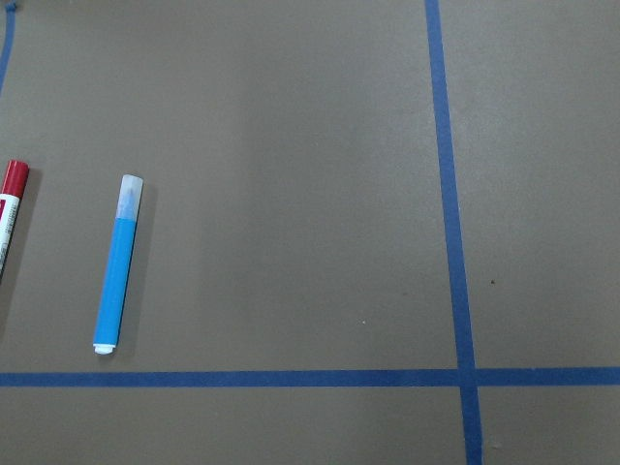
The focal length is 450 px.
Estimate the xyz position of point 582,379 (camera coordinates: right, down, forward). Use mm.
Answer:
(157, 86, 257)

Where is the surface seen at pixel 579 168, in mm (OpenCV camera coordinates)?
(176, -41, 292)

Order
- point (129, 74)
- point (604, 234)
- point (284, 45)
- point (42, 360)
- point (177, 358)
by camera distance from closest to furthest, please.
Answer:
point (604, 234), point (177, 358), point (42, 360), point (284, 45), point (129, 74)

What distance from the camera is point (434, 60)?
336mm

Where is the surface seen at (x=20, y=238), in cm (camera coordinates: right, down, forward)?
(-23.8, 0.7, 36.7)

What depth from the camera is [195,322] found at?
315mm

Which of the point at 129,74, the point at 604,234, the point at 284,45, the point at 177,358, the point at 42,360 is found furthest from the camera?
the point at 129,74

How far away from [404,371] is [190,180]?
21.1cm

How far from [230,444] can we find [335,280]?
0.12 metres

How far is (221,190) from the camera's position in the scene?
0.34m

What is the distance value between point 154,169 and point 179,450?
0.21 m

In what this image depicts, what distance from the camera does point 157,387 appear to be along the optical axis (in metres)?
0.31

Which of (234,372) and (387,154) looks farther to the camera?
(387,154)

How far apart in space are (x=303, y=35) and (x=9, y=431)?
1.232ft

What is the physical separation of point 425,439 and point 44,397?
268 millimetres

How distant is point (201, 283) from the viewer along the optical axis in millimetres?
323

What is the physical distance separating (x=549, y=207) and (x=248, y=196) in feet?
0.68

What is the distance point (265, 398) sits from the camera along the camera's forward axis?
290 mm

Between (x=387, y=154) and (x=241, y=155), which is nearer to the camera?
(x=387, y=154)

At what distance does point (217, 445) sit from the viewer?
288mm

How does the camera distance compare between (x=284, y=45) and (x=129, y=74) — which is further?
(x=129, y=74)

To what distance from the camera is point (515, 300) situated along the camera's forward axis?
0.908 feet

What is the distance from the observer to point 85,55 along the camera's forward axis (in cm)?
41.2
